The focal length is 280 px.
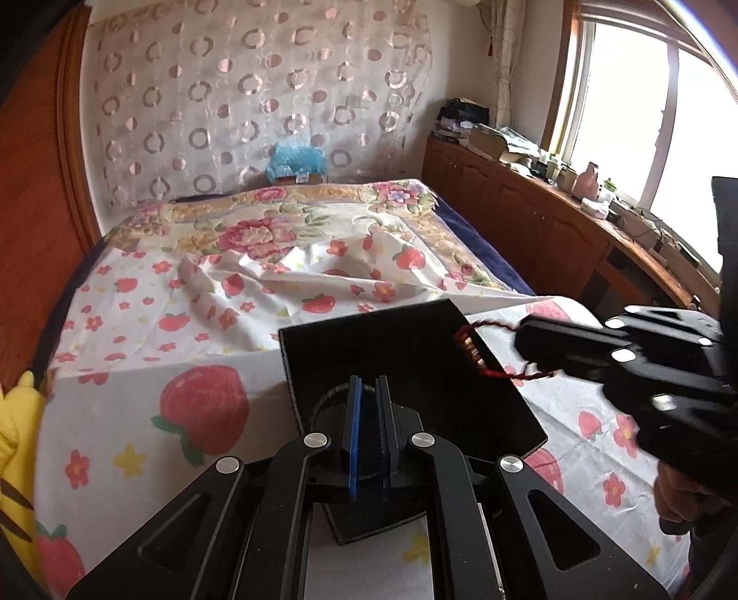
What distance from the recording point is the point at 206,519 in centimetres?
4.4

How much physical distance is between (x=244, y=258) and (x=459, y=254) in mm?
683

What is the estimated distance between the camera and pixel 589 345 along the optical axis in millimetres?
85

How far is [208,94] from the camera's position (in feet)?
3.609

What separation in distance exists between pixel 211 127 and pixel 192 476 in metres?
1.876

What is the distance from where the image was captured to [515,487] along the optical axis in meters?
0.055

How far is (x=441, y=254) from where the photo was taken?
3.000ft

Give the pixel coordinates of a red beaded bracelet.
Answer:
(475,353)

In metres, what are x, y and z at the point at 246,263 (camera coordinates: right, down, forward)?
(-0.326, -0.133, 0.701)

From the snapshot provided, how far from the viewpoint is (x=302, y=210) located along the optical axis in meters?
1.027

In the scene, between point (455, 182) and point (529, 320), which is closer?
point (529, 320)

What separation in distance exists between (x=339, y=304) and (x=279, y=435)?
1.627ft

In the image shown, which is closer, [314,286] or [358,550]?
[358,550]

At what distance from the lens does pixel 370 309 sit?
635mm

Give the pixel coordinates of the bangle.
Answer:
[325, 398]

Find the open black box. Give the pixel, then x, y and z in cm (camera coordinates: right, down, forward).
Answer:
(323, 341), at (-2.9, 1.8, 17.9)

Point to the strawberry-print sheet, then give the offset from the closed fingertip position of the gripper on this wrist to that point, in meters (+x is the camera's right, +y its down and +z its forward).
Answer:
(138, 369), offset (-0.201, 0.014, 0.053)

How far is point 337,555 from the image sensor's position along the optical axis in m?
0.120

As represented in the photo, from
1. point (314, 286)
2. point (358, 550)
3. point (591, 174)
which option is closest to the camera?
point (358, 550)

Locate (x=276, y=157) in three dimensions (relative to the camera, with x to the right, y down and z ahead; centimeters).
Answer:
(-59.8, -102.3, 158.6)

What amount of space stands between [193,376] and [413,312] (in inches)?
7.06
